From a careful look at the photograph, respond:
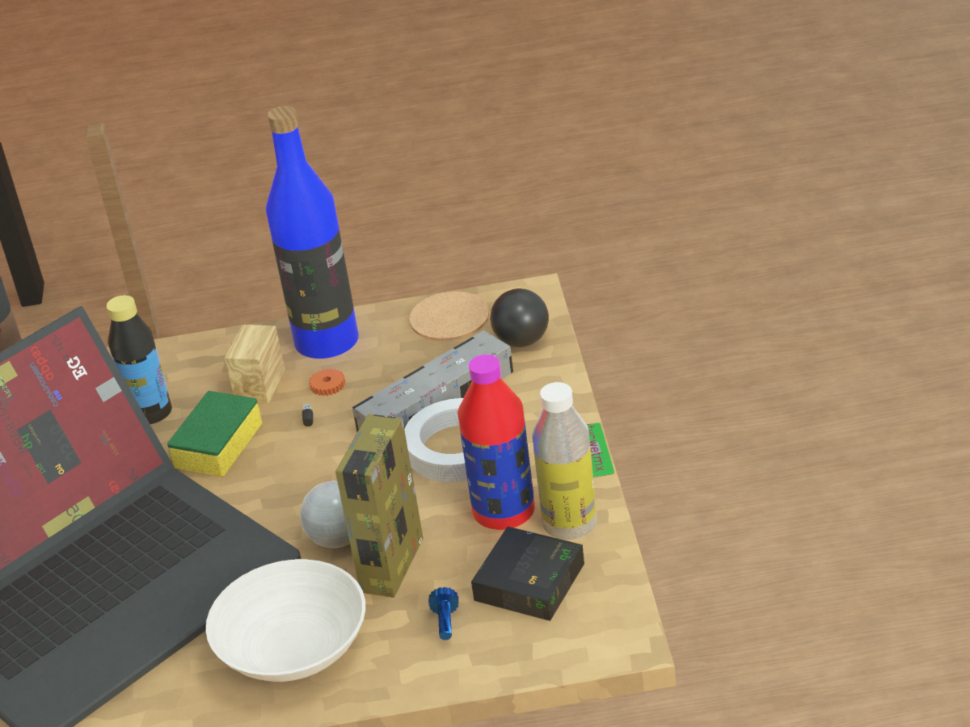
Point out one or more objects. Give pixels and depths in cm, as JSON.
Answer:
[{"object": "ball", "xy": [519, 317], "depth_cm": 199.4}]

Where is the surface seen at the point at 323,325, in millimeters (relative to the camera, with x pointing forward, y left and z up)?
(2034, 183, 43)

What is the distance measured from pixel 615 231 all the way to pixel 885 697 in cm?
128.8

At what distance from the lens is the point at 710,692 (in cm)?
255.3

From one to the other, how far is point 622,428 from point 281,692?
1.47 m

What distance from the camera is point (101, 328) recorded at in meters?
3.45

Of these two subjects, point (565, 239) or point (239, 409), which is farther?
point (565, 239)

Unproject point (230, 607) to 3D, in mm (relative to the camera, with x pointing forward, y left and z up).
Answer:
(1707, 242, -233)

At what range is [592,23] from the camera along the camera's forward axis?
4253 millimetres

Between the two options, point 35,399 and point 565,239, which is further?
point 565,239

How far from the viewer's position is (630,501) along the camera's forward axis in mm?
2895

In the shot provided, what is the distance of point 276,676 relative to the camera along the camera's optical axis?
63.60 inches

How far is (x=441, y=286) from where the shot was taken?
3.44 m

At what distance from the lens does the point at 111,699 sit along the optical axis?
1.67 m

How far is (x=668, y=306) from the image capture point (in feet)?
10.86

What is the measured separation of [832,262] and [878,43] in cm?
88.0

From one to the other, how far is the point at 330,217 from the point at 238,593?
46.3 cm

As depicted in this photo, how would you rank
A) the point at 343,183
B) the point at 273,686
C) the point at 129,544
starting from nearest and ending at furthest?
the point at 273,686 → the point at 129,544 → the point at 343,183
